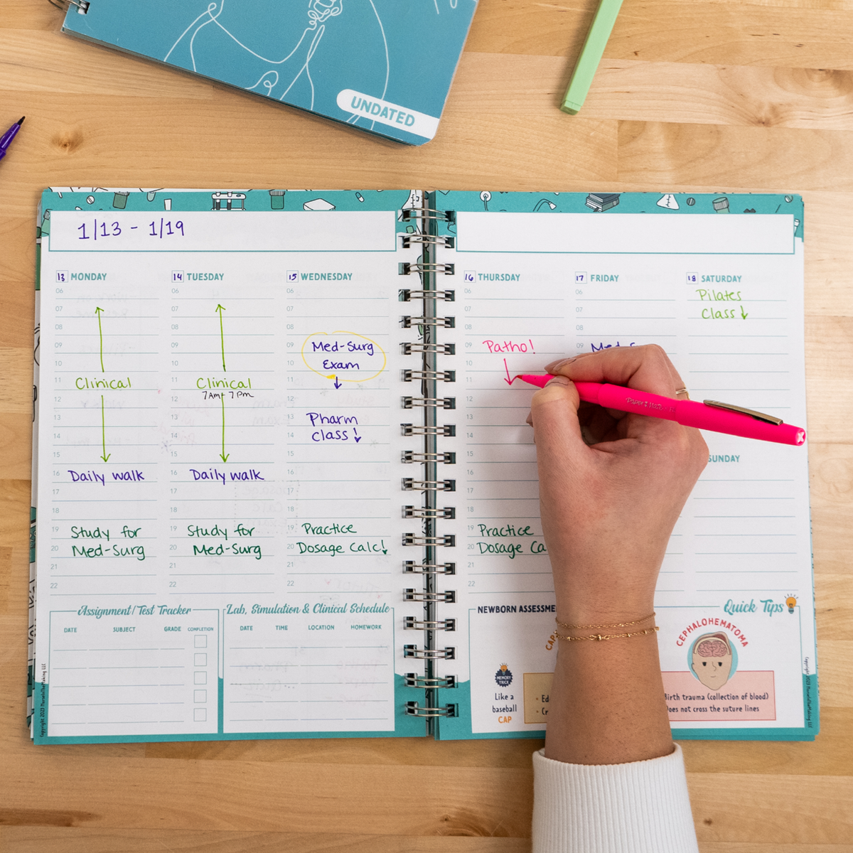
Q1. Quick check: width of the planner page at (221, 465)?
A1. roughly 18.7 cm

Q2. Quick check: width of the pink pen at (686, 412)?
A2. roughly 1.1 cm

Q3. Between the planner page at (221, 465) and the pen clip, which is further from where the shot was taken?
A3. the planner page

Q4. Longest visible extent of the pen clip?
A4. roughly 3.7 cm

Q5. Determine whether the open spiral-bound planner at (387, 455) or the pink pen at (686, 412) is larger by longest dimension.
A5. the open spiral-bound planner

